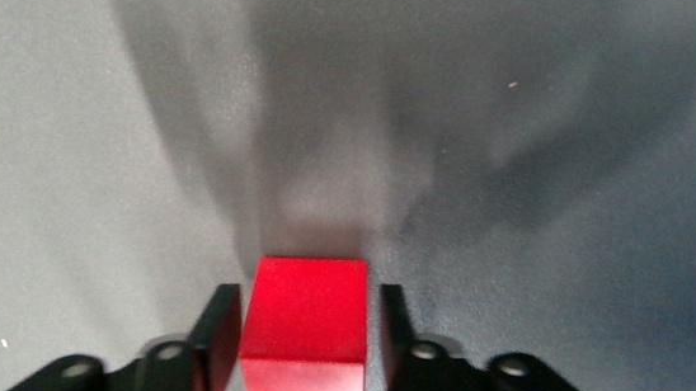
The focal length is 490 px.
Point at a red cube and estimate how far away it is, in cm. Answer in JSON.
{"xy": [304, 328], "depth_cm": 13.4}
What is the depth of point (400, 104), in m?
0.126
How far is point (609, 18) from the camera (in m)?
0.111
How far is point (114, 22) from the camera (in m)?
0.119
